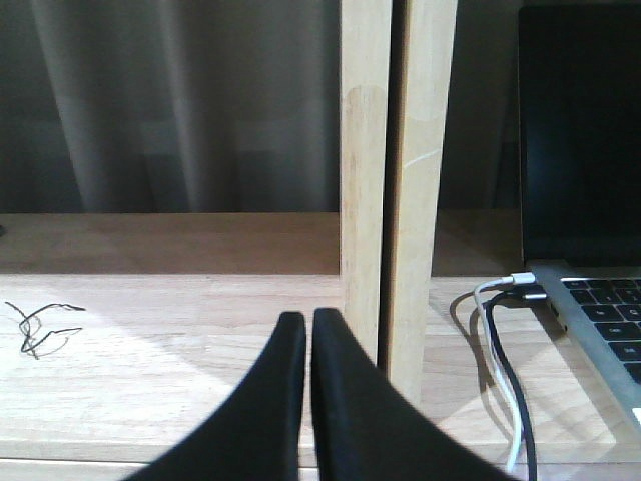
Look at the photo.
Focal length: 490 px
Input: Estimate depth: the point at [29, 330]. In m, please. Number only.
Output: 0.374
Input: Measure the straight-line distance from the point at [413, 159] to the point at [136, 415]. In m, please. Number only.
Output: 0.224
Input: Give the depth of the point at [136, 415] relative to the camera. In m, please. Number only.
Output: 0.299
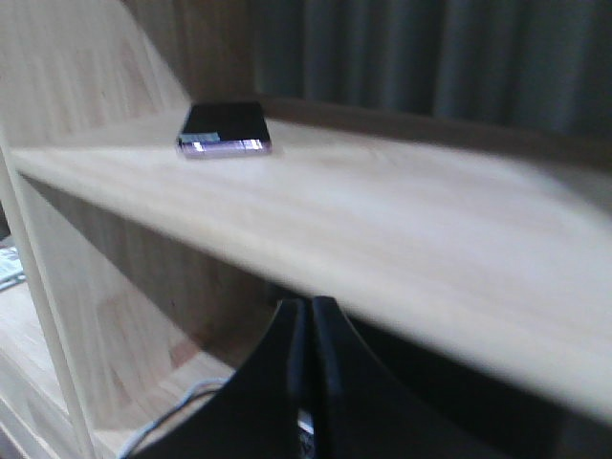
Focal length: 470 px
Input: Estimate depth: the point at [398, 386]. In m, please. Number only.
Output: 0.078
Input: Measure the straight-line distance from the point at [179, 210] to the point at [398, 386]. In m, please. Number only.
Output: 0.227
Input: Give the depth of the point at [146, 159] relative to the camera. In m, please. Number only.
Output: 0.378
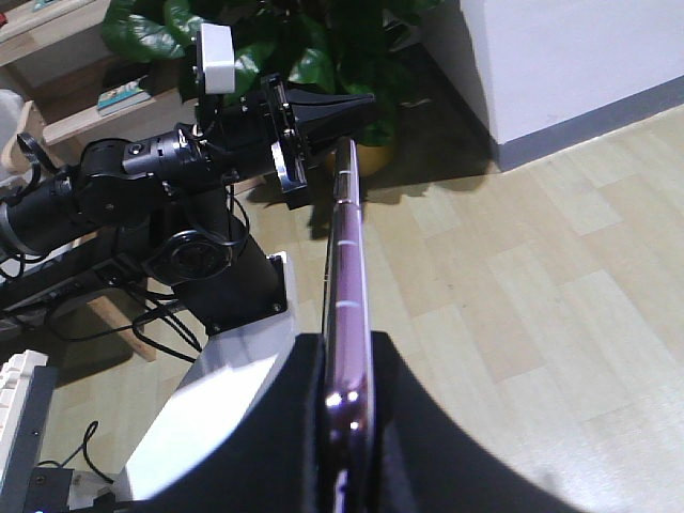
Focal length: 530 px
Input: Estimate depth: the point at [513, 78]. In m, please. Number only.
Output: 1.441
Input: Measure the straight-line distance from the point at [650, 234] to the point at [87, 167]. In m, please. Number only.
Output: 1.393
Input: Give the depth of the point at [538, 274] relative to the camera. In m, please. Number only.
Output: 1.405
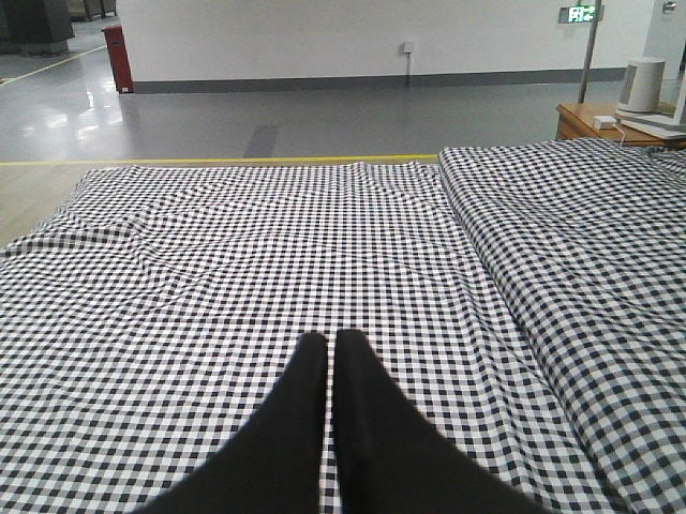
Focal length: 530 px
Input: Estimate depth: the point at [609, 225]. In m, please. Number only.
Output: 0.982
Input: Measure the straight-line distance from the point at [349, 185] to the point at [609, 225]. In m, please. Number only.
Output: 0.630
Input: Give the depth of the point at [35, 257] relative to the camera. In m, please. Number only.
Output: 1.104
